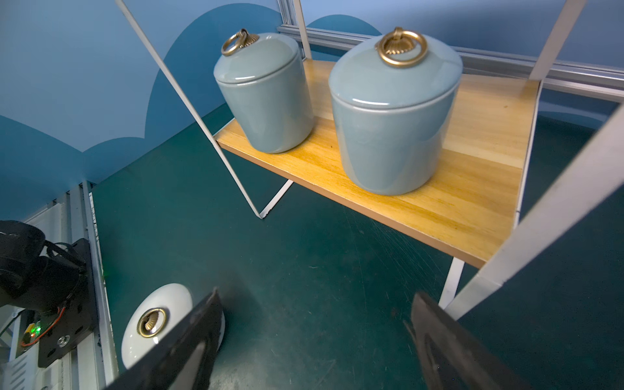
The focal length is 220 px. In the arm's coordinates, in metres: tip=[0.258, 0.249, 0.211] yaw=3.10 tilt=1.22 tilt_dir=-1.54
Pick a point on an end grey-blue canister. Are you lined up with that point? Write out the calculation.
End grey-blue canister: pixel (395, 77)
Spot straight below the gripper: (346, 367)
Error right in the picture ≈ 0.052 m
Error up in the picture ≈ 0.087 m
Picture right, in the arm's axes = (cos(yaw), sin(yaw)) = (cos(3.10), sin(3.10)) = (-0.999, 0.042)
Picture up, in the arm's axes = (-sin(yaw), cos(yaw)) = (-0.042, -0.999)
Move = error right × picture right + error up × picture up = 0.052 × (-0.999, 0.042) + 0.087 × (-0.042, -0.999) = (-0.056, -0.085) m
New position = tip + move = (0.258, 0.249) + (-0.056, -0.085) = (0.202, 0.164) m
Distance to move = √((-0.056)² + (-0.085)²) = 0.102 m
Lined up (within 0.02 m)? 0.102 ≥ 0.02, so no
